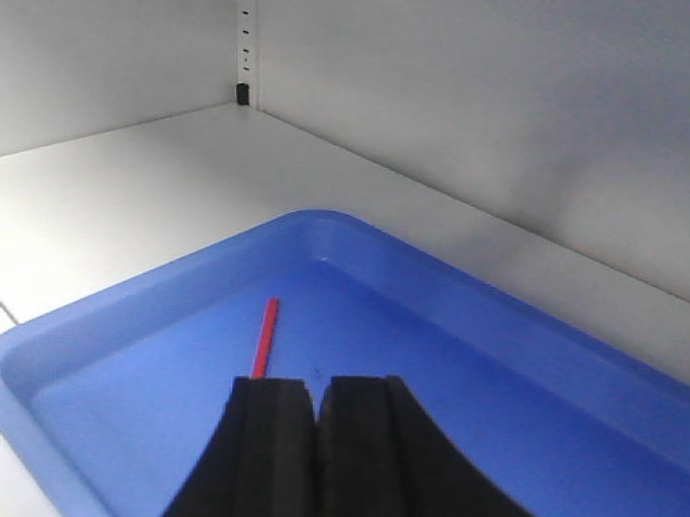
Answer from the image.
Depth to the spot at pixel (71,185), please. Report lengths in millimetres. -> 553 millimetres
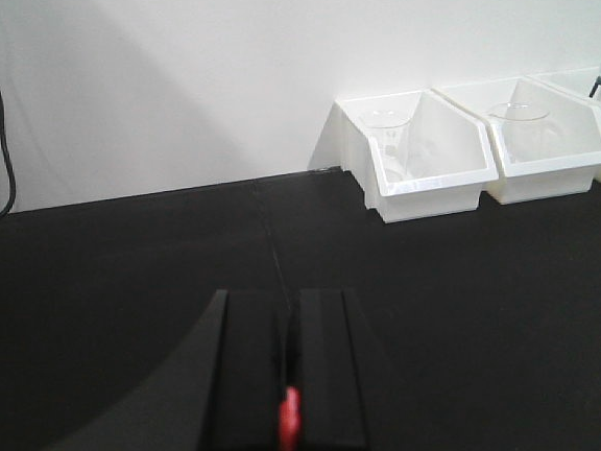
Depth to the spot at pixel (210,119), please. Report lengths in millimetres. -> 790 millimetres
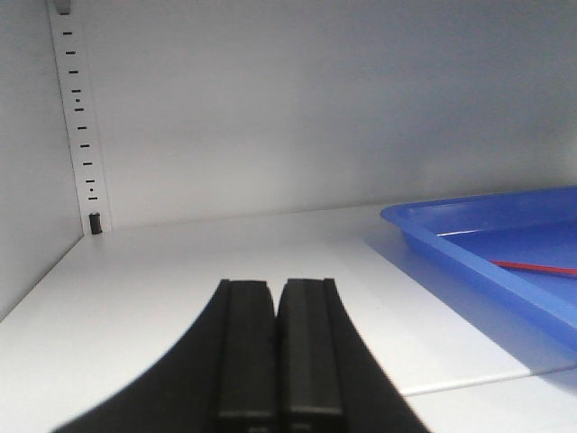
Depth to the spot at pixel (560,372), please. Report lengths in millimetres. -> 214 millimetres
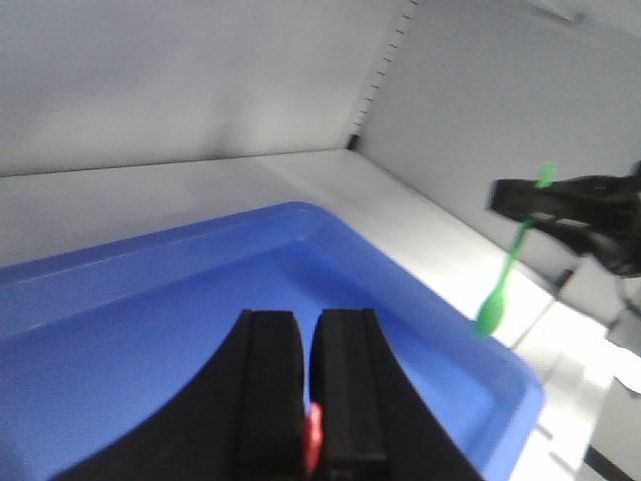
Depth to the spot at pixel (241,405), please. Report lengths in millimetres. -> 78 millimetres
